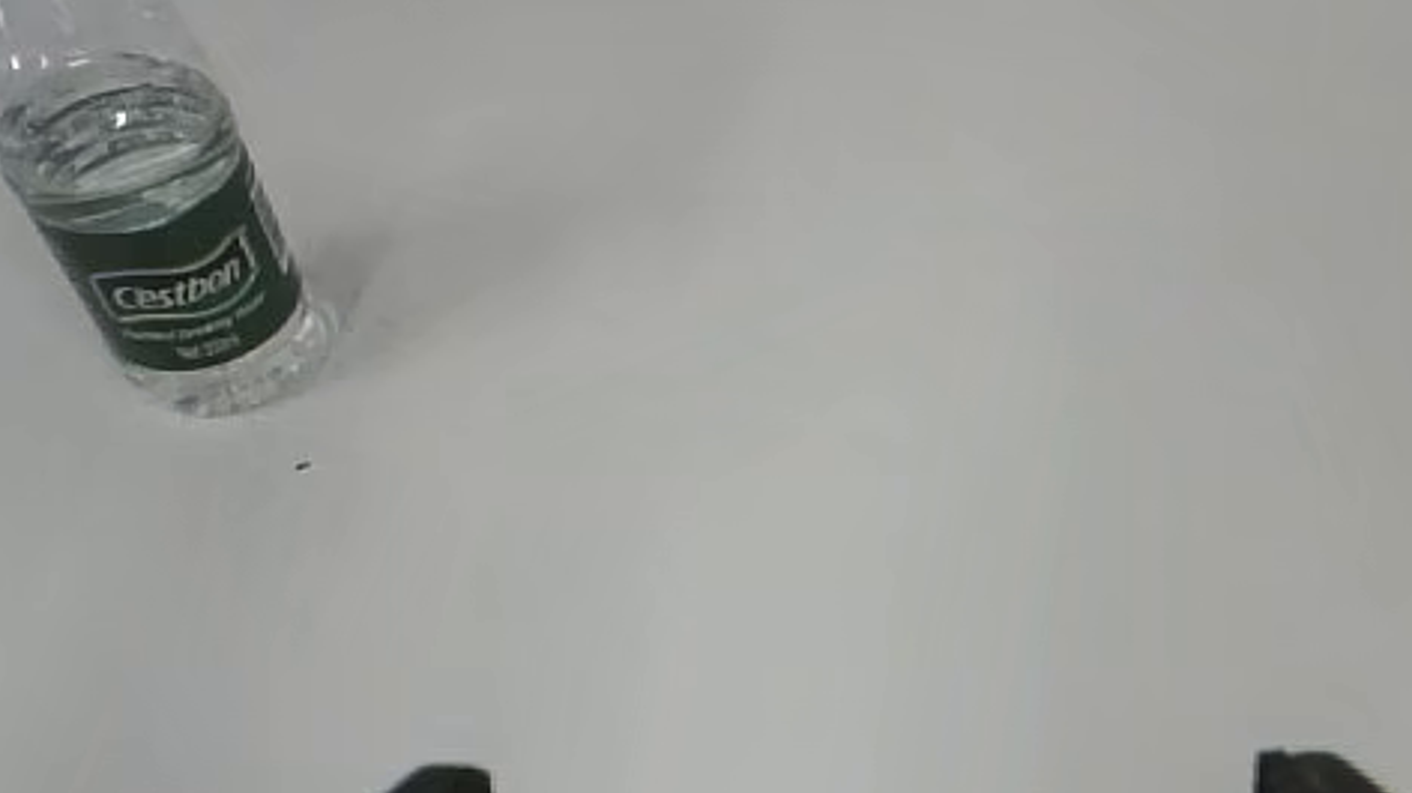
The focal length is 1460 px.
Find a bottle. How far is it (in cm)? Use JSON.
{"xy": [106, 118], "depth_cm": 37.7}
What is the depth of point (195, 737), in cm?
39.0
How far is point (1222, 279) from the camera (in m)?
0.50
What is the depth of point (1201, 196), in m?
0.53
